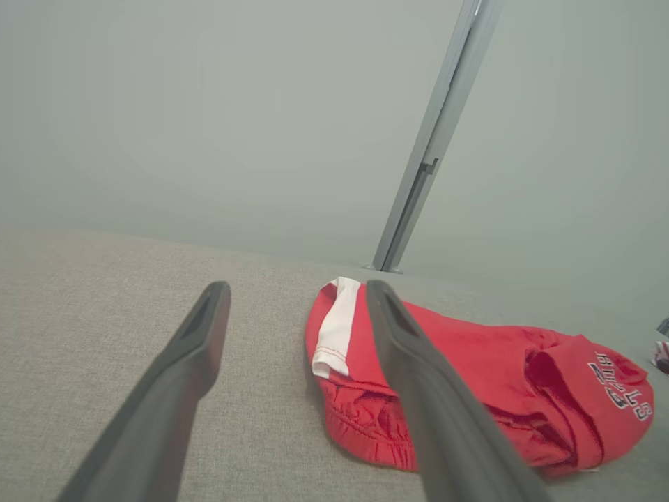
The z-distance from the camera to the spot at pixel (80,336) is 23.0cm.
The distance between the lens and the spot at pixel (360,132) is 66.9cm.
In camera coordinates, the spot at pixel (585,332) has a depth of 46.9cm.
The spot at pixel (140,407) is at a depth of 6.0cm.
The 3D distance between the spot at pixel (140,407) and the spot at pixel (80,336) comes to 22.8cm.
